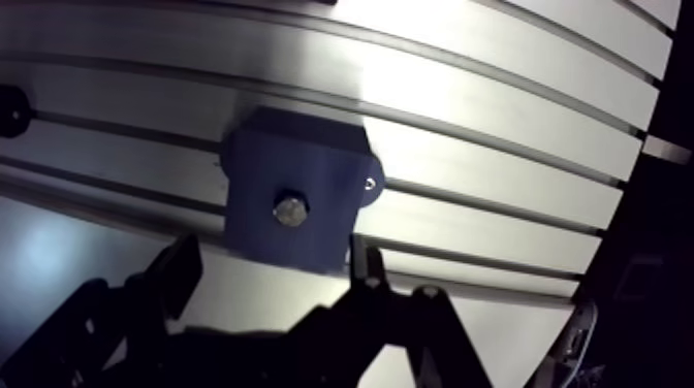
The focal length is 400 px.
the bolt at pixel column 290, row 212 width, estimated: 0.017 m
